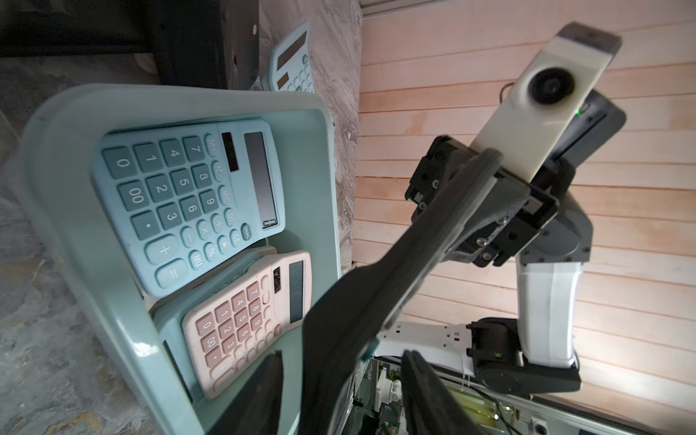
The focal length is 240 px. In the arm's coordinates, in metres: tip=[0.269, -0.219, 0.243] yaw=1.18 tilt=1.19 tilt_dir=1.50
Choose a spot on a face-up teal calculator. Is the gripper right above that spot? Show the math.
Face-up teal calculator: at (189, 183)
Going straight down, the gripper lands at: (61, 274)
Error right in the picture ≈ 0.059 m
Error up in the picture ≈ 0.062 m
Picture right, in the arm's axes = (cos(yaw), sin(yaw)) = (cos(1.18), sin(1.18)) = (0.381, 0.925)
Picture up, in the arm's axes = (-sin(yaw), cos(yaw)) = (-0.925, 0.381)
Move = error right * picture right + error up * picture up = 0.059 * (0.381, 0.925) + 0.062 * (-0.925, 0.381) = (-0.035, 0.078) m
Target = tip + move = (0.269, -0.219) + (-0.035, 0.078) = (0.234, -0.141) m
Length of the move = sqrt((-0.035)^2 + 0.078^2) = 0.085 m
Lined up (within 0.02 m)? 0.085 >= 0.02, so no
